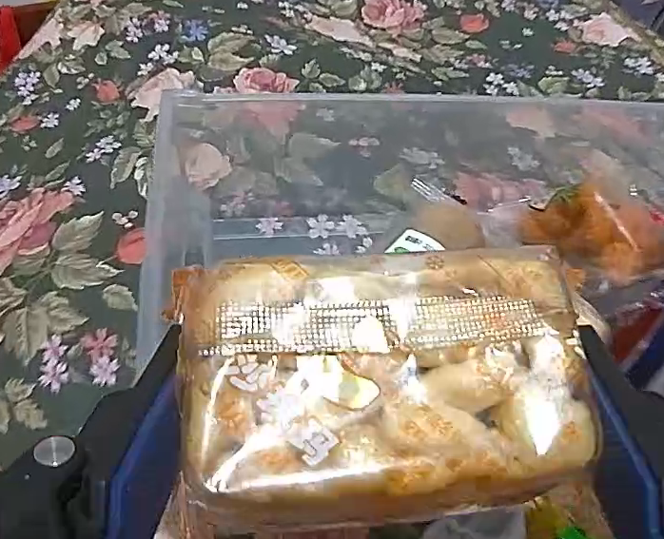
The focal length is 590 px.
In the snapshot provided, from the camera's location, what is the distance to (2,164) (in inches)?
12.91

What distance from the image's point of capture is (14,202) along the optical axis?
0.959 feet

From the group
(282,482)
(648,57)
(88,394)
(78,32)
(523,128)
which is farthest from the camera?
(648,57)

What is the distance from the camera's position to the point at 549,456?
0.084m

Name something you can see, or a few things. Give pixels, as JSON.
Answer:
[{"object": "clear cracker pack", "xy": [385, 387]}, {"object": "clear bin", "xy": [185, 176]}]

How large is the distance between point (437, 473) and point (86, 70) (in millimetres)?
391

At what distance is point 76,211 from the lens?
0.279m

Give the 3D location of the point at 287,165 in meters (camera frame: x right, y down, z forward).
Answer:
(-0.019, -0.044, 0.249)

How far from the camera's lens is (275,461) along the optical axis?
3.25 inches

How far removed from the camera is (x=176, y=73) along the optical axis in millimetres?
353

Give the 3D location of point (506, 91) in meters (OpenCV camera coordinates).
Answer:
(0.135, -0.136, 0.423)

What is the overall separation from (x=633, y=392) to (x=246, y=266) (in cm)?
6.8

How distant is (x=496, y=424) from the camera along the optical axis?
8.7 cm

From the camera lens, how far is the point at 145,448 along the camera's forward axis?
0.080 metres

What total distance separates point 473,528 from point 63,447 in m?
0.118

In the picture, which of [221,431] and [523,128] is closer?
[221,431]

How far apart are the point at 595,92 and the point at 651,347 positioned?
0.330 meters
